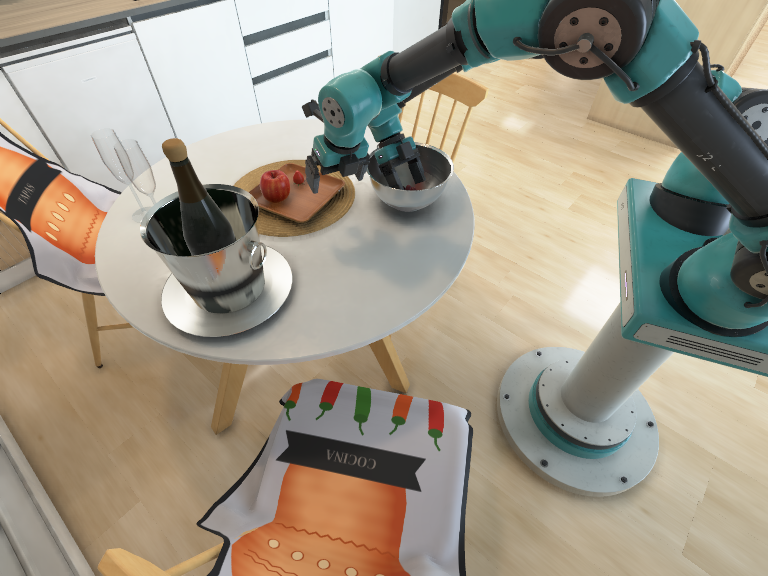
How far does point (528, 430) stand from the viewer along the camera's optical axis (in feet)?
4.624

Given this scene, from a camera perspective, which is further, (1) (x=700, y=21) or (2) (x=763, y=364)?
(1) (x=700, y=21)

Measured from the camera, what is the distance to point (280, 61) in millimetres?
2351

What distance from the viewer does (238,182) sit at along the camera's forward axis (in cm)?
114.0

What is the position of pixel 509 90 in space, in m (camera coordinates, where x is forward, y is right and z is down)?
(3.310, 1.010, -1.590)

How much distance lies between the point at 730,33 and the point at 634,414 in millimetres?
2311

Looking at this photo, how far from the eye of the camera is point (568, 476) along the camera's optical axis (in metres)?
1.312

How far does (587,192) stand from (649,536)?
1792 millimetres

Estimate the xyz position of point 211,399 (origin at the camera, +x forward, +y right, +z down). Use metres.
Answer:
(1.520, -0.638, 0.412)

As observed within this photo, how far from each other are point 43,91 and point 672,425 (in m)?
2.685

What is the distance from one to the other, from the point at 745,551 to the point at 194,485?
66.65 inches

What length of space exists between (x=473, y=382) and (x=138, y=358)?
1.321 meters

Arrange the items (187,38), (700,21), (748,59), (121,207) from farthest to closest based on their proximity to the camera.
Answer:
(748,59) > (700,21) > (187,38) > (121,207)

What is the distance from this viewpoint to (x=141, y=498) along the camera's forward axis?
1.296 m

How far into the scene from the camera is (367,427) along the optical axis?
992mm

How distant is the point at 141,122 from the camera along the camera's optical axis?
76.25 inches

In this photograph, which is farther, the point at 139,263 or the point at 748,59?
the point at 748,59

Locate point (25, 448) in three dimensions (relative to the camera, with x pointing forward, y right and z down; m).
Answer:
(1.394, -1.216, 0.544)

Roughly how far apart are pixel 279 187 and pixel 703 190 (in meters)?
0.959

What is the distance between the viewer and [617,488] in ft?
4.231

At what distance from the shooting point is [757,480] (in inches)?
53.32

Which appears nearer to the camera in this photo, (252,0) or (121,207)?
(121,207)

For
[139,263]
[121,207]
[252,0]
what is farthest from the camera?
[252,0]
